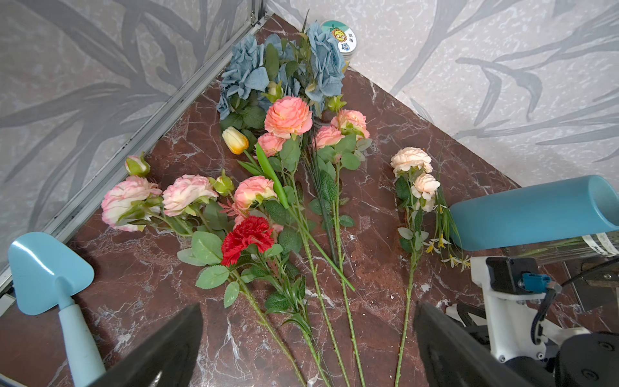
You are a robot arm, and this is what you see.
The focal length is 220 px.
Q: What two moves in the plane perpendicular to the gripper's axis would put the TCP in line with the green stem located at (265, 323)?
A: Left by 6.1 cm; down by 21.0 cm
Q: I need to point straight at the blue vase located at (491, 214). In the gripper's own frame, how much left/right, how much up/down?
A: Right by 33.0 cm; down by 12.0 cm
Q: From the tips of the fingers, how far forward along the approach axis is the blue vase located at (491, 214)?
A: 26.9 cm
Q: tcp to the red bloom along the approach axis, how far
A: 15.9 cm
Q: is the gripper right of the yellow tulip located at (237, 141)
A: Yes
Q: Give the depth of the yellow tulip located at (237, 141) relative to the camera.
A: 35.5 cm
